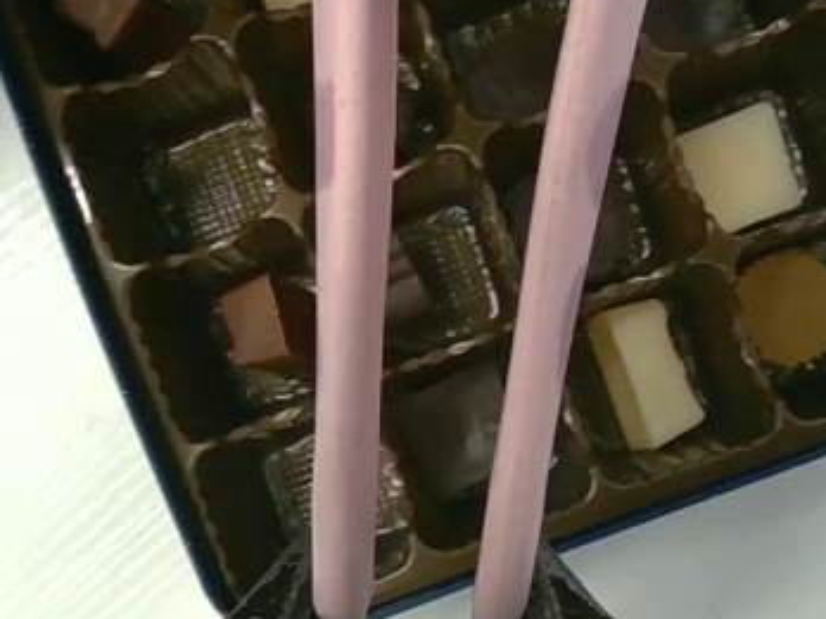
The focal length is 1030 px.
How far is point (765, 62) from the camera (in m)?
0.230
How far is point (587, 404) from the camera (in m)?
0.237
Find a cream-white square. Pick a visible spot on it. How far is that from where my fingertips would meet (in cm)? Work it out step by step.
Where the fingertips would meet: at (420, 551), depth ≈ 15.0 cm
Cream-white square: at (644, 371), depth ≈ 23.6 cm
Ahead = object depth − fingertip depth = 23.6 − 15.0 = 8.6 cm
Right of the fingertips ≈ 5.0 cm
Down from the fingertips ≈ -3.2 cm
Total distance = √(ahead² + right² + down²) = √(8.6² + 5.0² + (-3.2)²) = 10.4 cm
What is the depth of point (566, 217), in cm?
9.8
